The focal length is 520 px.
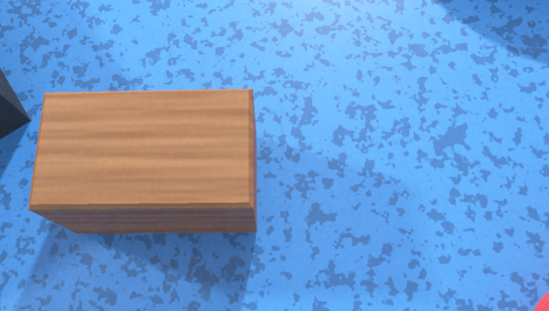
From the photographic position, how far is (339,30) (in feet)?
0.665

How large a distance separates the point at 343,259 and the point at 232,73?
7.9 cm

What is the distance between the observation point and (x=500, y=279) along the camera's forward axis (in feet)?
0.570

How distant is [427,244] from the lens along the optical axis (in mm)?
177

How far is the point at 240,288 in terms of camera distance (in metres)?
0.172

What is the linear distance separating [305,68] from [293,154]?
3.5 centimetres

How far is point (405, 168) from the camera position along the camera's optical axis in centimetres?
18.5

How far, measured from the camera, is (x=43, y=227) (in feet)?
0.584

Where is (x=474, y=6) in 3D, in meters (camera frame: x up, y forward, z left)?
(0.057, 0.206, -0.077)

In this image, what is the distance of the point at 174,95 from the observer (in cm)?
14.9

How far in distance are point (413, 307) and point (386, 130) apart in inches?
2.39

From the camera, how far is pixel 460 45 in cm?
20.0

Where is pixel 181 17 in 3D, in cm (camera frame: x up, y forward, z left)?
(5.5, 20.4, 3.7)
